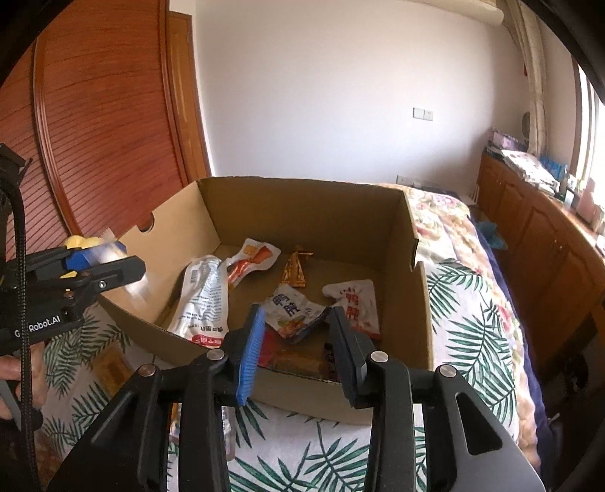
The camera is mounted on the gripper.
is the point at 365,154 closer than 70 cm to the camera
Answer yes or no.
No

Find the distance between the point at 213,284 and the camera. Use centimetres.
27.8 cm from the camera.

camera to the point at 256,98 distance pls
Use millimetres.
Looks like 1653 mm.

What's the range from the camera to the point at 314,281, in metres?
0.313 m or so.

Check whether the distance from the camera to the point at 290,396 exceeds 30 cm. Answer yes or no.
No

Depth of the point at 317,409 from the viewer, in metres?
Its depth is about 0.144 m.

